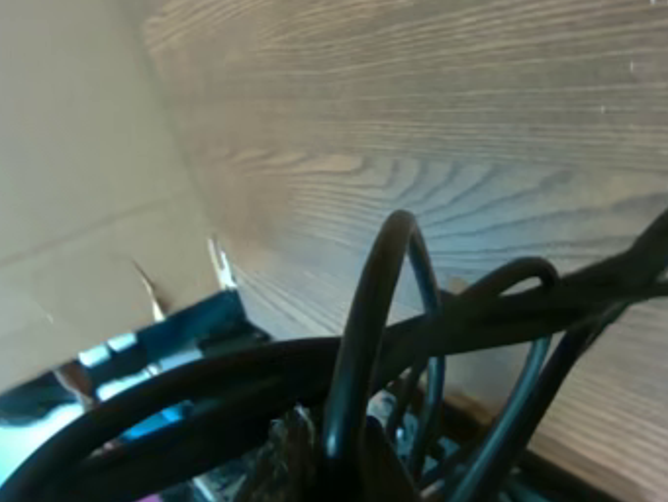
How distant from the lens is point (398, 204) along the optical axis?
1.429ft

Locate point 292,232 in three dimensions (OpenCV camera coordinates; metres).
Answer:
(-0.040, -0.019, 0.631)

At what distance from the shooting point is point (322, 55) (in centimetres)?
43.9

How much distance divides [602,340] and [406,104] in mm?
172

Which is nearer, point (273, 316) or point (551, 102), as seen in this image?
point (551, 102)

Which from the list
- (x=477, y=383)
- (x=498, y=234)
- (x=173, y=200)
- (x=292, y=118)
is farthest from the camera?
(x=173, y=200)

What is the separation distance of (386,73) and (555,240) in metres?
0.144

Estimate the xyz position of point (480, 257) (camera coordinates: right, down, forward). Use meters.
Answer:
(0.088, 0.004, 0.382)

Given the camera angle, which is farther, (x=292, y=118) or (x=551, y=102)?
(x=292, y=118)

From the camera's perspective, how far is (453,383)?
0.478m

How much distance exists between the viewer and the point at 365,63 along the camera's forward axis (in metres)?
0.397

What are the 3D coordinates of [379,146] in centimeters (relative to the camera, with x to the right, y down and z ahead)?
(3.1, -7.1, 42.7)

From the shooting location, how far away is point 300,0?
43.1 centimetres

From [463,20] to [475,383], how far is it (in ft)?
0.834

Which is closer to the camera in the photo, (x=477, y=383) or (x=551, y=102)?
(x=551, y=102)

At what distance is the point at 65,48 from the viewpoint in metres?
0.764

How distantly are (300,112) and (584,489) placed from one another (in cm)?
33.0

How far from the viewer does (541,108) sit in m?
0.291

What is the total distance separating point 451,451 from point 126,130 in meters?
0.578

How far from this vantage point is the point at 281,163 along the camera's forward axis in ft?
1.913

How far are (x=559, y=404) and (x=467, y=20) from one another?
0.226 meters

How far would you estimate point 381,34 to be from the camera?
0.371m

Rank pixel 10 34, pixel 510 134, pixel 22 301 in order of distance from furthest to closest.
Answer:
pixel 22 301
pixel 10 34
pixel 510 134
